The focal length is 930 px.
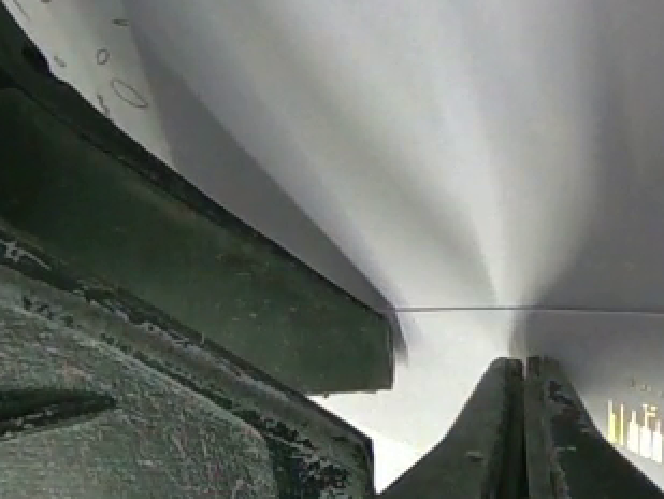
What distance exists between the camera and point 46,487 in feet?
0.414

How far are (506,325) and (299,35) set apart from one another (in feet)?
0.182

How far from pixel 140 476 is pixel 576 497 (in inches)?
2.42

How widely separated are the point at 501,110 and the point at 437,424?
0.072 m

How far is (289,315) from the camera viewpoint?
16.7 centimetres

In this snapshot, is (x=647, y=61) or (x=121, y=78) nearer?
(x=647, y=61)

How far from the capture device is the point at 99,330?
0.386ft

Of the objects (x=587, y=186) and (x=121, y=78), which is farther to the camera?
(x=121, y=78)

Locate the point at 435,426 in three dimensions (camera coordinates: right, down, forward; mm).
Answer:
(20, 34, 177)

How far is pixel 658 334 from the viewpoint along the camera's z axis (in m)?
0.126

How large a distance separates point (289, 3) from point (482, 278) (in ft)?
0.168

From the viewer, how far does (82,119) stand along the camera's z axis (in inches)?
6.62

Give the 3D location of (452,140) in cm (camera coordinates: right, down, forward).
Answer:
(1.8, -1.6, 13.5)

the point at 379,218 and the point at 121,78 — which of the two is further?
the point at 121,78

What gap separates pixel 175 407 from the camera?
12.1 centimetres

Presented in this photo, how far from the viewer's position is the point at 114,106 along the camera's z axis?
0.639 feet

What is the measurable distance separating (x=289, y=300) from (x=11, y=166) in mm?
50

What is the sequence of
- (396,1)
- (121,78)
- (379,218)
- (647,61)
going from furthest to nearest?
(121,78) → (379,218) → (396,1) → (647,61)

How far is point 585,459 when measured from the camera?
9.6 cm

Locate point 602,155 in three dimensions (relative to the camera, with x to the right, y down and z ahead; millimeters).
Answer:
(35, -12, 118)

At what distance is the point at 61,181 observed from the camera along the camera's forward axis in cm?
16.6

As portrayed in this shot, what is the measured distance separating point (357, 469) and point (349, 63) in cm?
6.0

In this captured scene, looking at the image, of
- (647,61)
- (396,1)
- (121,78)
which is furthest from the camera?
(121,78)
